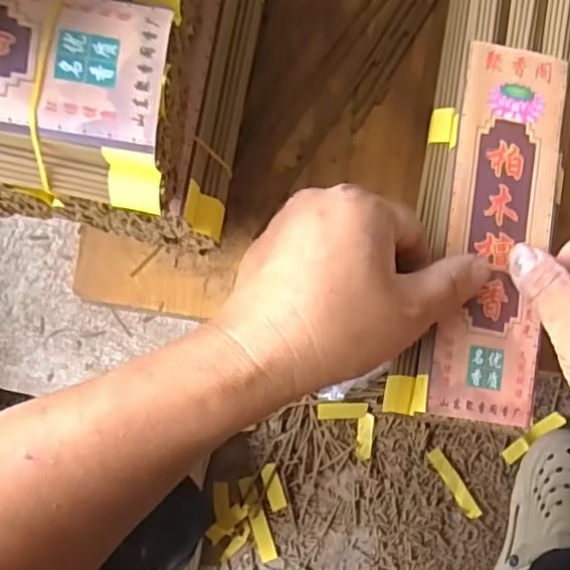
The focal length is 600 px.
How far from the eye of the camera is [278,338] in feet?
0.83

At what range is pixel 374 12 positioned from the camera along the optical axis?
0.43 metres

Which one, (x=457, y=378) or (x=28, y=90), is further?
(x=457, y=378)

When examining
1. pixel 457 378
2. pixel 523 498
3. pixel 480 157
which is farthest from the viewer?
pixel 523 498

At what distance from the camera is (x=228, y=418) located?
249 millimetres

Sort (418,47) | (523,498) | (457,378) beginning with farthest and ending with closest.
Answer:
(523,498), (418,47), (457,378)

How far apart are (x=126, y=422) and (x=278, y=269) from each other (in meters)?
0.09

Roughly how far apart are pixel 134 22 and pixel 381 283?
0.14 m

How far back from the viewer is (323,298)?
0.851ft

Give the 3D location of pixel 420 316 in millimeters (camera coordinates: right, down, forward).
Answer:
(64, 16, 276)

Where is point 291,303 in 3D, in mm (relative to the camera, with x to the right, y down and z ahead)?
(4, 10, 259)

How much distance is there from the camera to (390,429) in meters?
0.77

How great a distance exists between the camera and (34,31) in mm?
277

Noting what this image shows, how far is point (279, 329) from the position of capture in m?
0.25

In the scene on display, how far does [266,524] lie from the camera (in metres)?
0.74

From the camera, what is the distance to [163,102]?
27.3 cm

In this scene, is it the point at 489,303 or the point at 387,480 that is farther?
the point at 387,480

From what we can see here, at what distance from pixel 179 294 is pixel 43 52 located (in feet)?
0.48

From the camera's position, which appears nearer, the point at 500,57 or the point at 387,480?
the point at 500,57

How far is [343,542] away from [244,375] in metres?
0.57

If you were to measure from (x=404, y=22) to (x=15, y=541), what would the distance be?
0.38 metres

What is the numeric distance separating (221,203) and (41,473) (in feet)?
0.56

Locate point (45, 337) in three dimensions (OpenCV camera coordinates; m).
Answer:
(-0.292, 0.078, 0.820)
